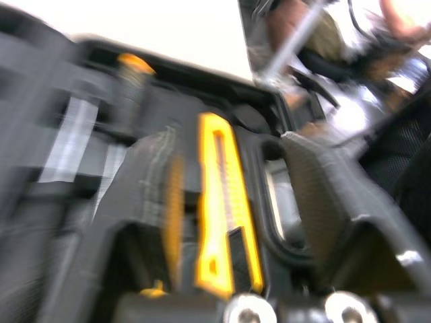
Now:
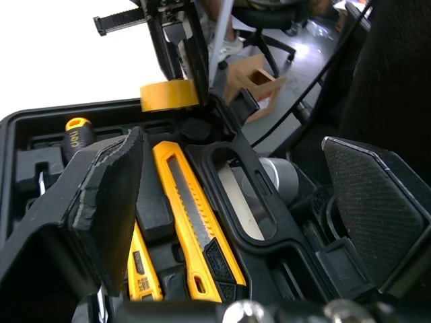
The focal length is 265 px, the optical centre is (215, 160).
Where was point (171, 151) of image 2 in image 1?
[219, 126]
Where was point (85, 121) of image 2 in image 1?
[147, 65]
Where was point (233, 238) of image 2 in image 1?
[262, 234]
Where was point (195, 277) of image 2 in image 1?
[211, 257]
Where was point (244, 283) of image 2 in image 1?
[261, 285]
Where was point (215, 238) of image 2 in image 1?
[242, 227]
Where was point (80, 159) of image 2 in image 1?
on the gripper
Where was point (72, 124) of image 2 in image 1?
[132, 65]
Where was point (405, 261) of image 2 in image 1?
on the gripper
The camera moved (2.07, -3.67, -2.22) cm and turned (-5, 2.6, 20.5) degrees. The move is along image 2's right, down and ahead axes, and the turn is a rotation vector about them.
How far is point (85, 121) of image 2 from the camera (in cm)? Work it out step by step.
Match in image 1: (147, 65)
Lens distortion: small
With the camera's turn undone = (147, 65) rotated by (5, -2.6, -20.5) degrees = (97, 71)
Disparity in y = 71 - 121 = -50 px
Pixels from centre = 71 - 160 = -89 px
Depth = (focal length * move down - pixels from centre * move ahead) / disparity = (265 * (-3.67) - (-89) * (-2.22)) / (-50) = (-972.55 - 197.58) / (-50) = -1170.13 / (-50) = 23.4 cm
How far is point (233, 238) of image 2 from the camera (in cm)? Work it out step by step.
Match in image 1: (262, 234)
Lens distortion: small
With the camera's turn undone = (262, 234) rotated by (5, -2.6, -20.5) degrees = (267, 191)
Disparity in y = 191 - 238 = -47 px
Pixels from centre = 191 - 160 = 31 px
Depth = (focal length * move down - pixels from centre * move ahead) / disparity = (265 * (-3.67) - 31 * (-2.22)) / (-47) = (-972.55 - (-68.82)) / (-47) = -903.73 / (-47) = 19.2 cm
